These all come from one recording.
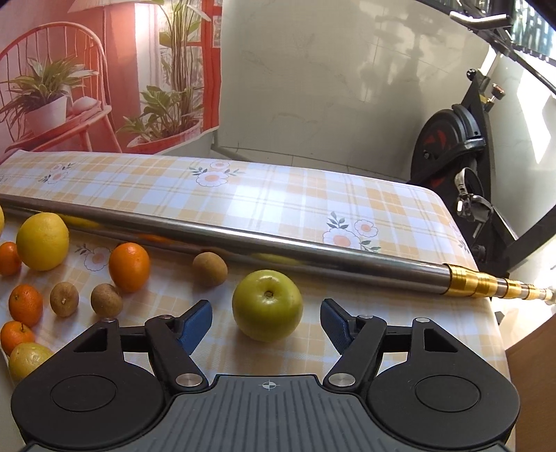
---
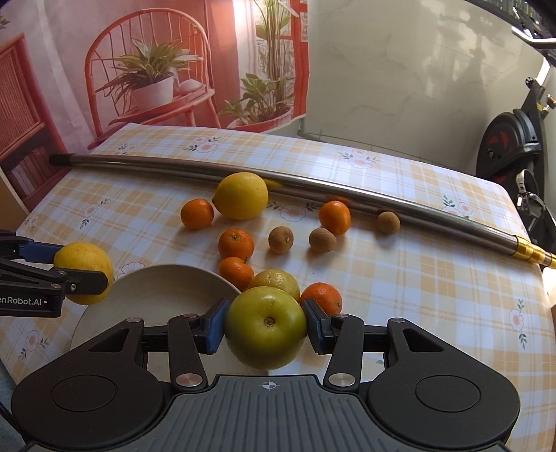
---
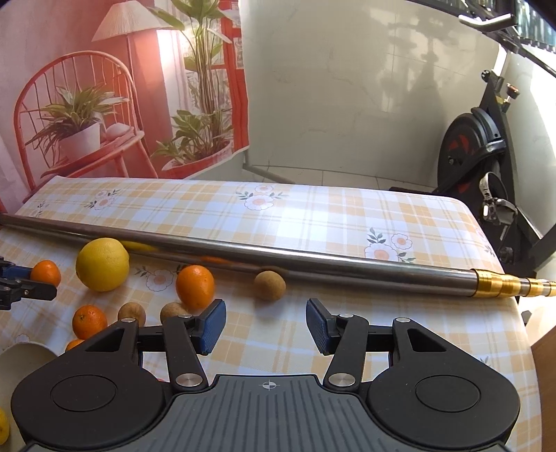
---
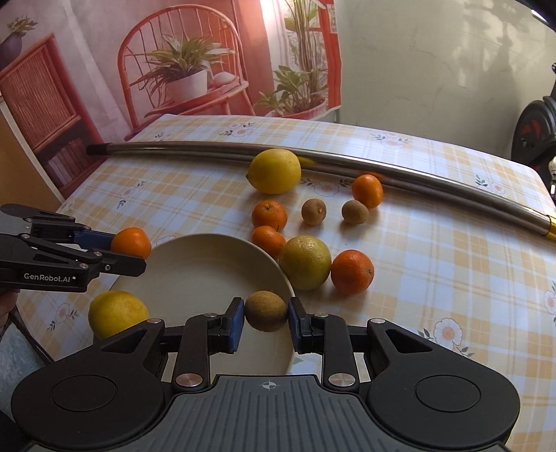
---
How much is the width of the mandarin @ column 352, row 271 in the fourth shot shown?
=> 1.5 in
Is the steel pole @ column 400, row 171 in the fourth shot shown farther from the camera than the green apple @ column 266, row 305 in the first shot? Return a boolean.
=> true
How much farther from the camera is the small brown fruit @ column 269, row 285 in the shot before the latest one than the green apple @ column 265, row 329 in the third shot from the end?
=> 4.4 in
